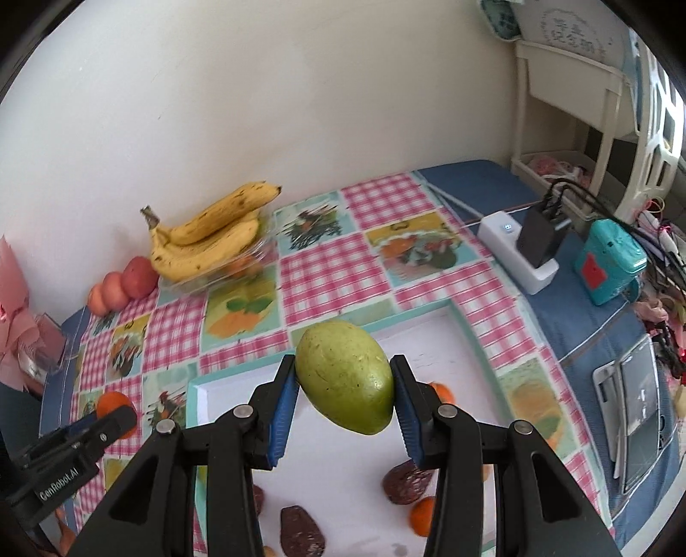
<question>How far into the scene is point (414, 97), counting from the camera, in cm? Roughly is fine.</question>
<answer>The camera is 33 centimeters from point (414, 97).</answer>
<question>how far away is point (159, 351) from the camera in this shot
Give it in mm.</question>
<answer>Its depth is about 308 millimeters.</answer>
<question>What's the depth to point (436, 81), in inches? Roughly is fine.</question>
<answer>Maybe 12 inches.</answer>
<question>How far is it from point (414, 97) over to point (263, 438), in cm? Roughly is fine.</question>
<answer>My estimate is 48 centimeters.</answer>
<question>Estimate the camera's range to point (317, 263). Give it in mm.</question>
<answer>It's 342 millimeters away.</answer>
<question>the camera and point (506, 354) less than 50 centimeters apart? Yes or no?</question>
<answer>yes</answer>
